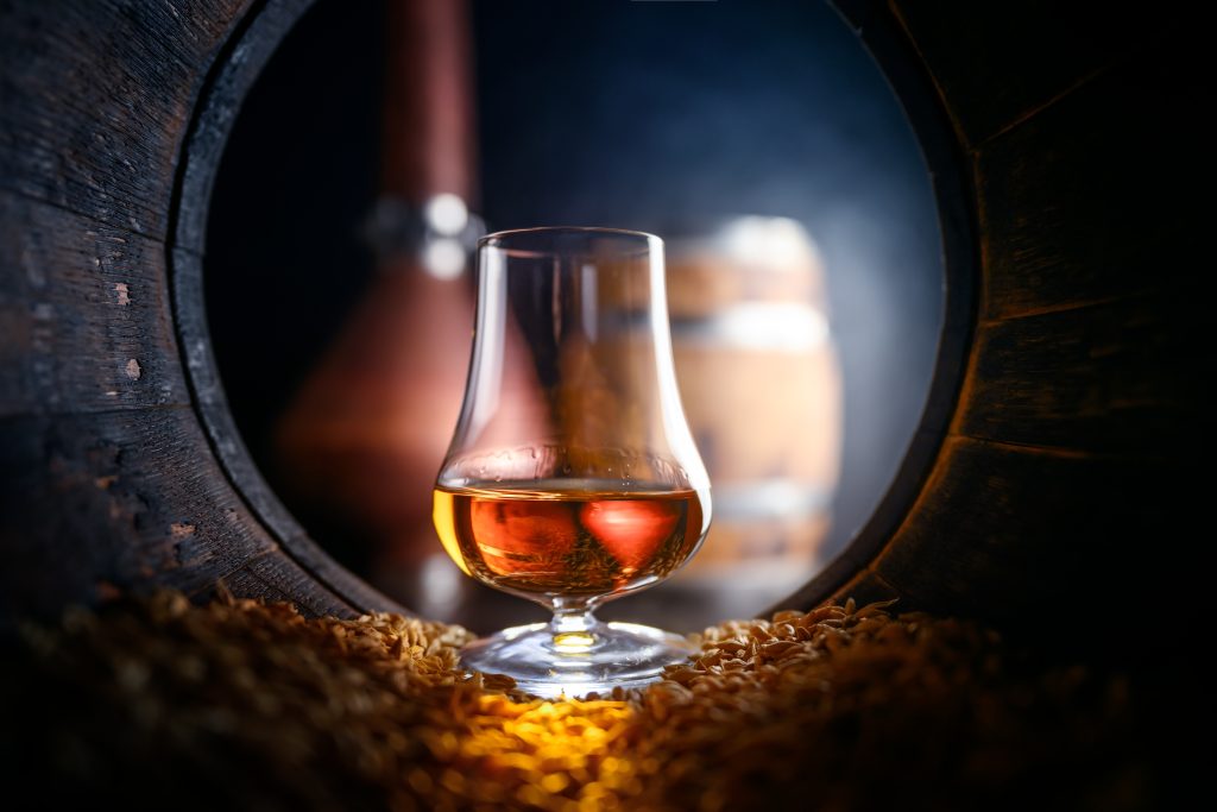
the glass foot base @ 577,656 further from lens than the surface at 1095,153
yes
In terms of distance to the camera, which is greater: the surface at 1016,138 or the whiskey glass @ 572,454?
the whiskey glass @ 572,454
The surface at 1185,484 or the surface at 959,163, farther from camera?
the surface at 959,163
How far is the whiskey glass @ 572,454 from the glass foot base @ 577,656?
~2.3 inches
